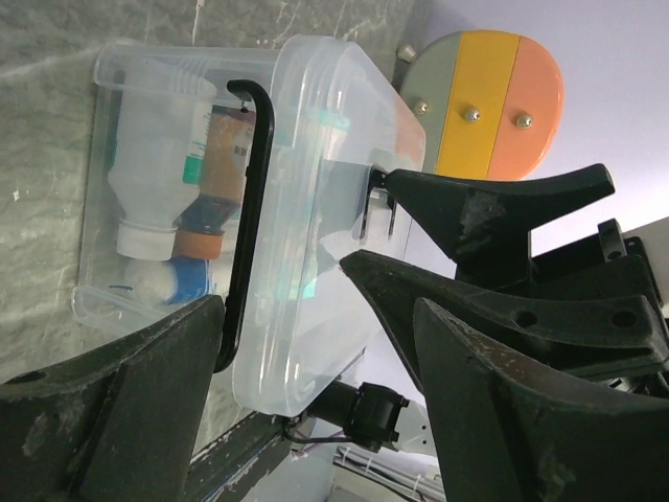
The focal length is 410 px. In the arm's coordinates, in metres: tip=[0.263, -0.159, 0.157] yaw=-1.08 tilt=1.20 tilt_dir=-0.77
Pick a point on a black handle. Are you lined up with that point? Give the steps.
Black handle: at (247, 89)
Going straight down, the gripper lands at: (52, 227)
Offset right in the image ≈ 0.030 m
Offset up in the image ≈ 0.066 m
Image right, in the arm's axes = (cos(yaw), sin(yaw)) = (cos(-1.08), sin(-1.08)) = (0.471, -0.882)
Image up, in the arm's axes = (-sin(yaw), cos(yaw)) = (0.882, 0.471)
Move = offset right × image right + offset up × image up = 0.030 × (0.471, -0.882) + 0.066 × (0.882, 0.471) = (0.072, 0.005) m
New position = tip + move = (0.263, -0.159) + (0.072, 0.005) = (0.335, -0.154) m
Distance to move = √(0.072² + 0.005²) = 0.072 m
Lined up (within 0.02 m)? 0.072 ≥ 0.02, so no
